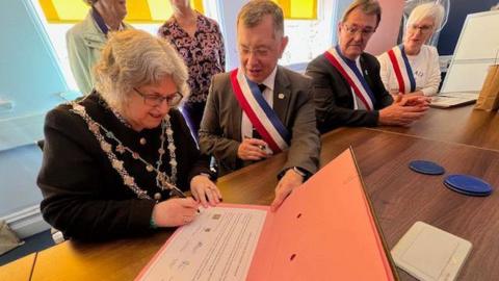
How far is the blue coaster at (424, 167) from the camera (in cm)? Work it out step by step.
Opposite edges: (408, 164), (445, 170)
Physical size ≈ 12.0 cm
Size in the image = √((445 - 408)² + (170 - 164)²) = 37 px
Focal length ≈ 240 px
Distance from the camera = focal length · physical size / size in the image = 240 · 12.0 / 37 = 77.8 cm
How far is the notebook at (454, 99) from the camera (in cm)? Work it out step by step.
Opposite edges: (430, 102), (478, 97)
Physical size ≈ 32.8 cm
Size in the image = √((478 - 430)² + (102 - 97)²) = 48 px
Distance from the camera = focal length · physical size / size in the image = 240 · 32.8 / 48 = 164.0 cm
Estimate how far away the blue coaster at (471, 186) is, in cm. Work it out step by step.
Opposite edges: (444, 178), (492, 191)
Physical size ≈ 13.8 cm
Size in the image = √((492 - 444)² + (191 - 178)²) = 50 px
Distance from the camera = focal length · physical size / size in the image = 240 · 13.8 / 50 = 66.2 cm
